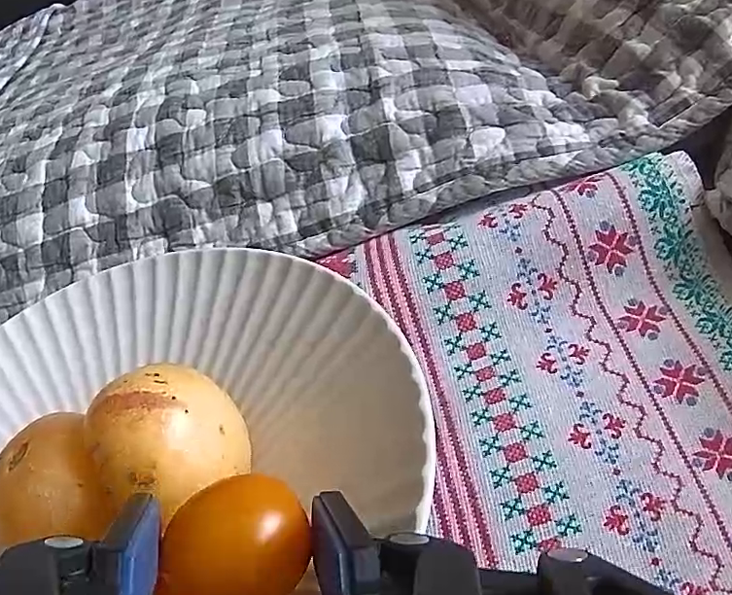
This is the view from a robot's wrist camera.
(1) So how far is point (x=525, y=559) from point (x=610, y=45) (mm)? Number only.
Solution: 225
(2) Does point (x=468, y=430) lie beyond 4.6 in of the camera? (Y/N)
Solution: Y
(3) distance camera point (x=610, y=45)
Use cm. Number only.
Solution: 29.7
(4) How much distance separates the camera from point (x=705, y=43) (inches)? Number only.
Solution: 10.1
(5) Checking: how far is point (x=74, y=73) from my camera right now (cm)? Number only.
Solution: 47.2
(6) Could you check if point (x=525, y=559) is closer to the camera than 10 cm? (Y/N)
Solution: N
